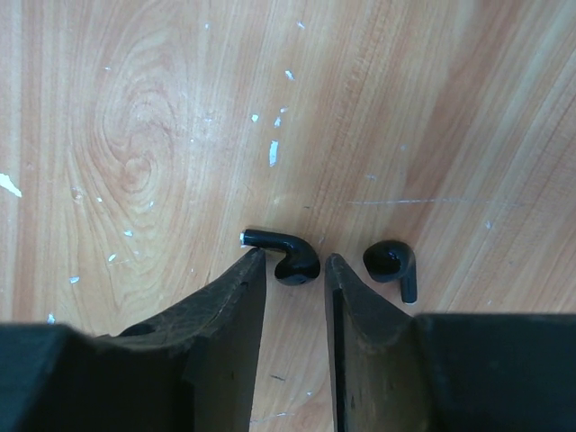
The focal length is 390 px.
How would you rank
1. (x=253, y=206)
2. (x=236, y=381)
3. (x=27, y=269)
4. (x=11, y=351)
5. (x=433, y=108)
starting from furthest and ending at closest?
(x=27, y=269)
(x=253, y=206)
(x=433, y=108)
(x=236, y=381)
(x=11, y=351)

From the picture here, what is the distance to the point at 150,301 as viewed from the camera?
0.545ft

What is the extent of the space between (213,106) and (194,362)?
9.1 centimetres

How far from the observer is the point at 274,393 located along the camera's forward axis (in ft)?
0.600

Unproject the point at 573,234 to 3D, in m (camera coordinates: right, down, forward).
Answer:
(0.107, 0.007, 0.138)

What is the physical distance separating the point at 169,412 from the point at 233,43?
0.105 metres

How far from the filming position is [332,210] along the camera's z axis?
0.466 feet

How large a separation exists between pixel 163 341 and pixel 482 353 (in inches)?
2.13

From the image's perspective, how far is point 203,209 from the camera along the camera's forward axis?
0.146 metres

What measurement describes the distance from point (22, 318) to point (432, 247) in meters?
0.177

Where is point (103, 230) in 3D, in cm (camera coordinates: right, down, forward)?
(-7.1, 0.6, 15.4)

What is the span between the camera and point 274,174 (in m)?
0.138

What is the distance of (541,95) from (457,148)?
0.099ft

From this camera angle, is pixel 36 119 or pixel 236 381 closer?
pixel 236 381

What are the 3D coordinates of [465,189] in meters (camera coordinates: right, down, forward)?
(0.064, -0.010, 0.134)

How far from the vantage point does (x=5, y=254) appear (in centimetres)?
16.2

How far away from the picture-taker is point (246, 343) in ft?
0.356

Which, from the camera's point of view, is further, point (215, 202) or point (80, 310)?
point (80, 310)

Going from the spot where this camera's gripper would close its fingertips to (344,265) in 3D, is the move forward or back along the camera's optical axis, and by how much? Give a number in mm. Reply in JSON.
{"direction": "back", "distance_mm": 23}

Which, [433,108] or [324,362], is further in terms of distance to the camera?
[324,362]

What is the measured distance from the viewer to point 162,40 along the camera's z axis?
123mm

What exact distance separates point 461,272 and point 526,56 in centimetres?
7.9

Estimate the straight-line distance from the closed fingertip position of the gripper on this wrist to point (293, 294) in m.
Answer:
0.018

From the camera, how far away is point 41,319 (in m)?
0.174

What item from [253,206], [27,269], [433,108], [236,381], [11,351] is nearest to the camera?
[11,351]

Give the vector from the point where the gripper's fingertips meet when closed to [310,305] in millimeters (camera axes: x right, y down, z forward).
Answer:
(7, 20, 11)

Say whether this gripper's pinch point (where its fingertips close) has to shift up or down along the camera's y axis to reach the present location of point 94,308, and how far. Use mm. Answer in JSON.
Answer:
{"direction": "down", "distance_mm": 22}
